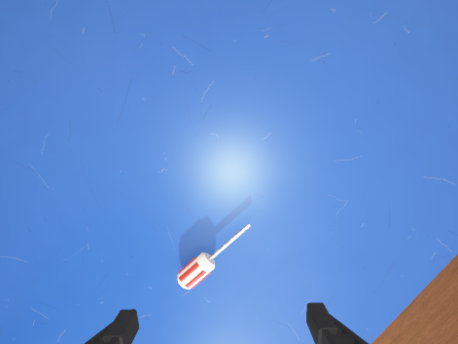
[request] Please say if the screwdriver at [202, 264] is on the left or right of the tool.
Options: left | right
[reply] left
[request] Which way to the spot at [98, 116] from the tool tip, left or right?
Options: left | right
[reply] left
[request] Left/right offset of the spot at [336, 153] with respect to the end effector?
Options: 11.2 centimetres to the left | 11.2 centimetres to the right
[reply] 11.2 centimetres to the right
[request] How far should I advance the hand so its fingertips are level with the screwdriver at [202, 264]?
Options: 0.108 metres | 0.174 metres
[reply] 0.108 metres
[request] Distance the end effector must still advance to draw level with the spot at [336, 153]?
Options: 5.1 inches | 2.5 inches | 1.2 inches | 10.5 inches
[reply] 5.1 inches
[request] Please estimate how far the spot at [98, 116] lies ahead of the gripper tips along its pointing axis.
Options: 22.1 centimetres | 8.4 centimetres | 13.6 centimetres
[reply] 13.6 centimetres
